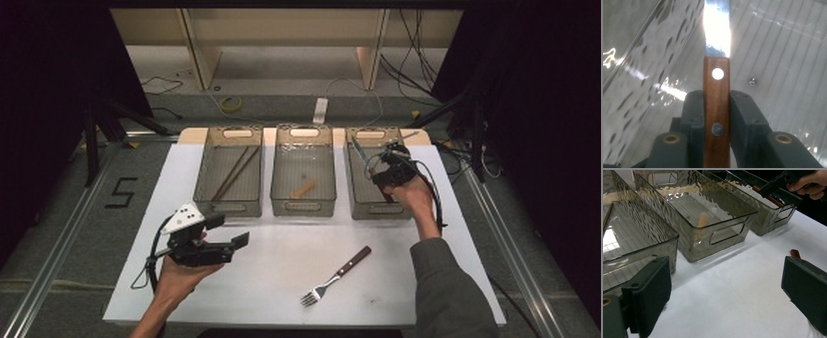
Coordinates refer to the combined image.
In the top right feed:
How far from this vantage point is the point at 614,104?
11.8 centimetres

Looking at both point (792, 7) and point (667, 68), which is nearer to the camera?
point (667, 68)

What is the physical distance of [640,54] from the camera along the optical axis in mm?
125

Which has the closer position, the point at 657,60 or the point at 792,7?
the point at 657,60

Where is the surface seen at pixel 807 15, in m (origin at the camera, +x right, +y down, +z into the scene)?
(0.095, -0.071, 0.220)

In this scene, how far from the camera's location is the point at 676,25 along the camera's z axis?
0.527 ft

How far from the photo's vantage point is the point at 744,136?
7.1 cm

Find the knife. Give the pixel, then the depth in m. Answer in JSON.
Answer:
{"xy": [716, 97], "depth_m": 0.085}

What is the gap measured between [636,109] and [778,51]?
0.14 metres

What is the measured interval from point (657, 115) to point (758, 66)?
0.10m

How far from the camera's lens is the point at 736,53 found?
20.0cm

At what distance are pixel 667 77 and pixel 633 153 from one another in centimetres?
7.4

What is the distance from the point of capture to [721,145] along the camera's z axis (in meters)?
0.08

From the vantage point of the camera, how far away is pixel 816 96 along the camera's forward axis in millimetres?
191

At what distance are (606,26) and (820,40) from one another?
198 mm

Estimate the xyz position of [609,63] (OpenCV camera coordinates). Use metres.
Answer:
(-0.091, -0.018, 0.166)

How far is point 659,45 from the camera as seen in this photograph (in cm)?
14.6
